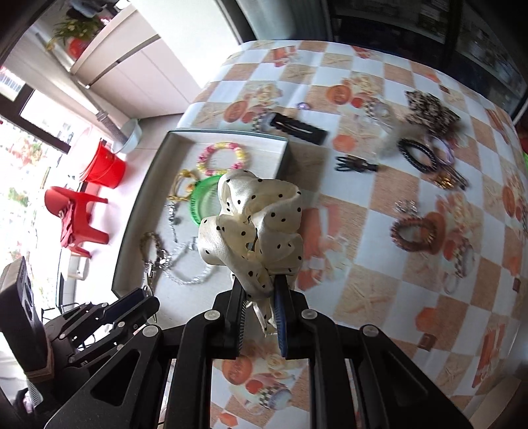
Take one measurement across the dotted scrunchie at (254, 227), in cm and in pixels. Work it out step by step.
Physical span ~ 6.1 cm
Edge pixels: (199, 225), (301, 267)
Span in pixels = sqrt((301 - 199)**2 + (267 - 225)**2) = 110 px
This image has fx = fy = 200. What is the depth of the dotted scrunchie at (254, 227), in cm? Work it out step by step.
Depth = focal length * physical span / span in pixels = 200 * 6.1 / 110 = 11.1 cm
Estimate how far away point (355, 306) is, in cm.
19.3
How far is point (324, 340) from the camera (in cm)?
6.0
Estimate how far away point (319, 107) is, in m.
0.26
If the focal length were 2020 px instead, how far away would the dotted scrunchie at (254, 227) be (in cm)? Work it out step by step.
Depth = focal length * physical span / span in pixels = 2020 * 6.1 / 110 = 112.0 cm
